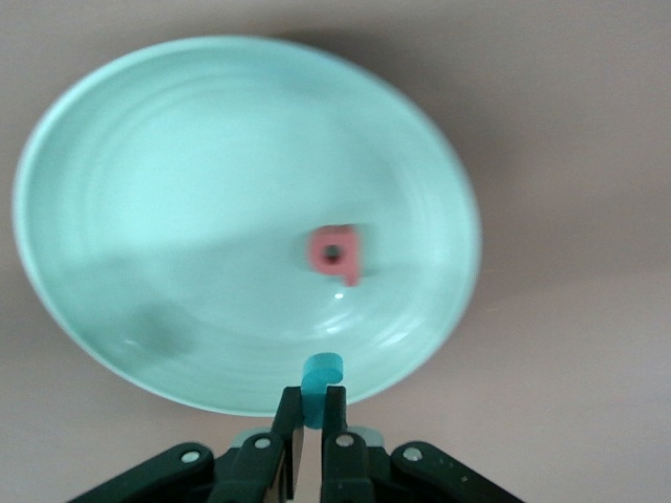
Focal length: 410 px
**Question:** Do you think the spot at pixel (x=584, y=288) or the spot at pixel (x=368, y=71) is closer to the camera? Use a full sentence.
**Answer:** Out of the spot at pixel (x=584, y=288) and the spot at pixel (x=368, y=71), closest to the camera is the spot at pixel (x=368, y=71).

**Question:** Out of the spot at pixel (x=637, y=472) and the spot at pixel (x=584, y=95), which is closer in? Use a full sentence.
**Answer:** Comparing the spot at pixel (x=637, y=472) with the spot at pixel (x=584, y=95), the nearer to the camera is the spot at pixel (x=584, y=95).

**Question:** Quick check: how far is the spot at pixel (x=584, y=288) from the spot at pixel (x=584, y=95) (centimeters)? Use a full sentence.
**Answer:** The vector from the spot at pixel (x=584, y=288) to the spot at pixel (x=584, y=95) has a length of 11.0 centimetres.

